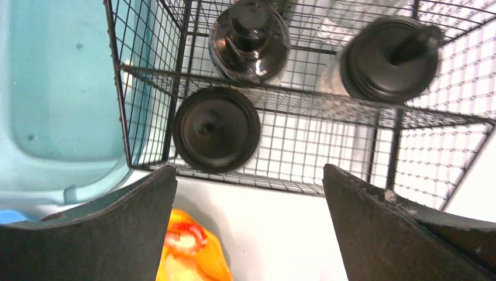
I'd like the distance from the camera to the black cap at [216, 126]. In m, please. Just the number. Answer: 0.172
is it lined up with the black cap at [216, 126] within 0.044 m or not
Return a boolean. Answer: True
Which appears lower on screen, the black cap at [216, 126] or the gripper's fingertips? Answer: The gripper's fingertips
